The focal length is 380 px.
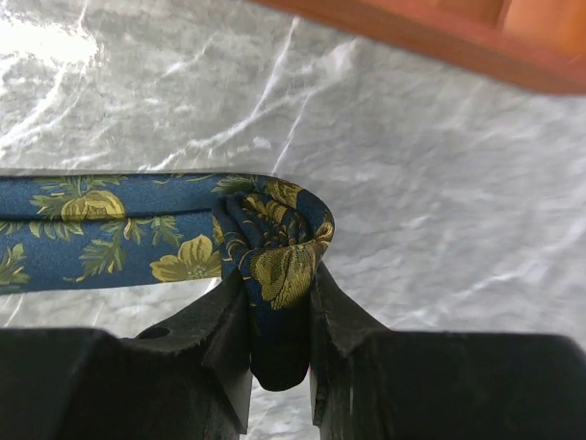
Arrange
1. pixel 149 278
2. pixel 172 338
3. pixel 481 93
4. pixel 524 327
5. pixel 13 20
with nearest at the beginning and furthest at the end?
pixel 172 338 → pixel 13 20 → pixel 149 278 → pixel 481 93 → pixel 524 327

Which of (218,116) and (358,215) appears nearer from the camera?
(218,116)

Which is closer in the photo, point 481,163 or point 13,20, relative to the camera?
point 13,20

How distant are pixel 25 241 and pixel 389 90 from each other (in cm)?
18.2

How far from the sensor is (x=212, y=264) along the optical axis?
0.598ft

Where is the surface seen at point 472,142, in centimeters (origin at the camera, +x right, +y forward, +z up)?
(10.5, 22.0, 4.6)

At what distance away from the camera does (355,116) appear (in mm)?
192

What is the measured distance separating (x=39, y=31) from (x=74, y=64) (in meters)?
0.015

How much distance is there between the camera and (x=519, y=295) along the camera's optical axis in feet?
0.903

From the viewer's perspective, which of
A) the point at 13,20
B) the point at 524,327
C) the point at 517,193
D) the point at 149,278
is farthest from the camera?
the point at 524,327

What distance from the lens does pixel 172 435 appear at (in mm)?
61

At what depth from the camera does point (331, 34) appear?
0.577ft

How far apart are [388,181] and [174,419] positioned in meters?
0.175

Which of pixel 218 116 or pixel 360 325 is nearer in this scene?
pixel 360 325

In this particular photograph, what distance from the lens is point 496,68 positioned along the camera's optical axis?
0.181 meters

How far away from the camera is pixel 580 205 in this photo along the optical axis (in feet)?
0.870

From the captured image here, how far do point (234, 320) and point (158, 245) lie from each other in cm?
9.1

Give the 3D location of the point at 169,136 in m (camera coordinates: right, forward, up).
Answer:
(-0.055, 0.169, 0.037)

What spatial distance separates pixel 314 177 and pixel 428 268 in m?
0.102

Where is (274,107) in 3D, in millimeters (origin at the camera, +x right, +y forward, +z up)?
(-9, 179, 53)

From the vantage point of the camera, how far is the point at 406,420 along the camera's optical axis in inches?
1.22

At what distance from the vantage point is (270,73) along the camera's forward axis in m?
0.174
